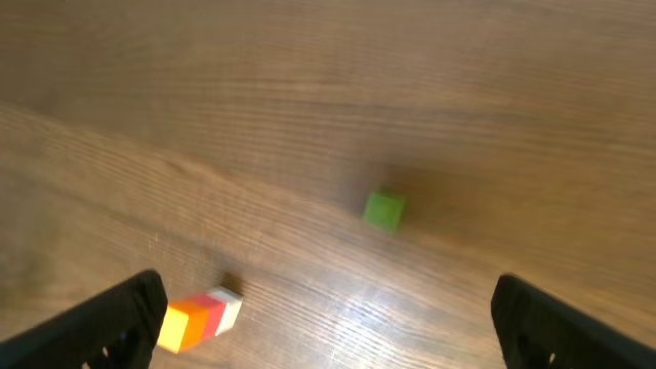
In order to align with the green cube, should the arm translate left or right?
=> right
Tool tip moves 8 inches along its heading. Still short of the green cube afterwards?
=> no
